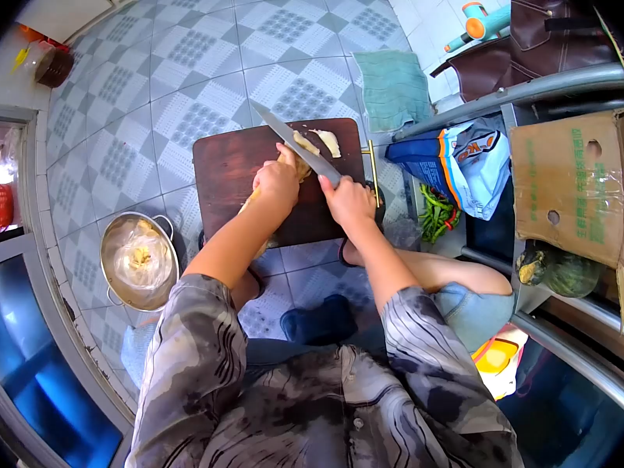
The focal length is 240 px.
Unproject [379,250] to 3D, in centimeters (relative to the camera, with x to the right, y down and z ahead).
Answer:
(10.6, 2.5, 36.7)

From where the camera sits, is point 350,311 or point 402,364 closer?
point 402,364

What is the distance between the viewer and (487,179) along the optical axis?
37.1cm

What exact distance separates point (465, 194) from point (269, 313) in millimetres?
614

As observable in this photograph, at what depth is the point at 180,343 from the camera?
0.607ft

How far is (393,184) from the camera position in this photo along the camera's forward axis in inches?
26.55

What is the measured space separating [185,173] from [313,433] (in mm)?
662

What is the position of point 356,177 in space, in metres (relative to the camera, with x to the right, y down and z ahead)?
(0.093, -0.117, 0.487)

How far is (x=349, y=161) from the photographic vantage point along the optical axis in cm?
48.2

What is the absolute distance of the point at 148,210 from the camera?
0.60 meters

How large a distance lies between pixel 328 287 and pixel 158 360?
0.57 m

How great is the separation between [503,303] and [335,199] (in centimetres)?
34.0

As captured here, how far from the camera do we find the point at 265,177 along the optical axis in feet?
1.31

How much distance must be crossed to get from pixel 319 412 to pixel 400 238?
0.54m

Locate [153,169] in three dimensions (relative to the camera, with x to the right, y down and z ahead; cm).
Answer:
(-46.5, -19.3, 58.0)

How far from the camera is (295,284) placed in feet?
2.26

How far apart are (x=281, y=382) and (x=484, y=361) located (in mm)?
483

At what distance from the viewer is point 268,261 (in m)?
0.68

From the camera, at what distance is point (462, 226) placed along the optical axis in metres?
0.65
